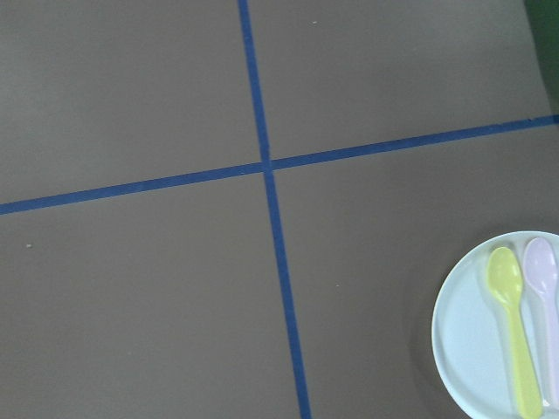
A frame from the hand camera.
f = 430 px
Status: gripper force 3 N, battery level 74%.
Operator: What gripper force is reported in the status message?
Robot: The reported gripper force is 3 N.
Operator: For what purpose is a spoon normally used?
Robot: A spoon is normally used for eating, stirring or serving food.
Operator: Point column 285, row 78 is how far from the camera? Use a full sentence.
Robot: Point column 285, row 78 appears at a camera distance of 43.1 centimeters.
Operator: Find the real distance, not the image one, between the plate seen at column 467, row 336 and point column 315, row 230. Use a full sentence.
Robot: A string stretched from the plate seen at column 467, row 336 to point column 315, row 230 would measure 17.1 centimeters.
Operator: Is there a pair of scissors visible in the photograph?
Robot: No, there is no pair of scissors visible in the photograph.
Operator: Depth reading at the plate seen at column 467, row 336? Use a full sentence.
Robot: The plate seen at column 467, row 336 is at a depth of 38.9 centimeters.
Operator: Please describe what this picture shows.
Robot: The picture shows a grey-brown surface marked with crossing blue lines, with a yellow spoon and a pale lilac spoon resting on a light-coloured plate at the right edge.
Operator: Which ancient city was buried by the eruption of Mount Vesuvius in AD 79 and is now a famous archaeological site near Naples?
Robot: Pompeii
